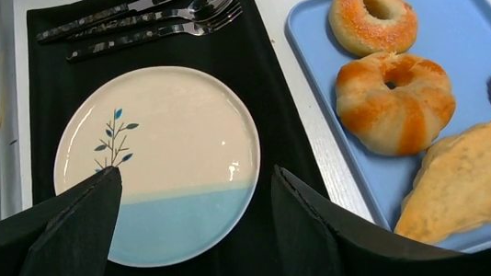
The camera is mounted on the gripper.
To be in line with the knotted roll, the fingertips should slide seven inches to the right.
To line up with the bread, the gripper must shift right.
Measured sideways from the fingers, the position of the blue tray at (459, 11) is eleven inches to the right.
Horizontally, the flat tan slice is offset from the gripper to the right.
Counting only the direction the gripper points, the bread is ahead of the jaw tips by ten inches.
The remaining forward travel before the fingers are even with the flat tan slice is three inches.
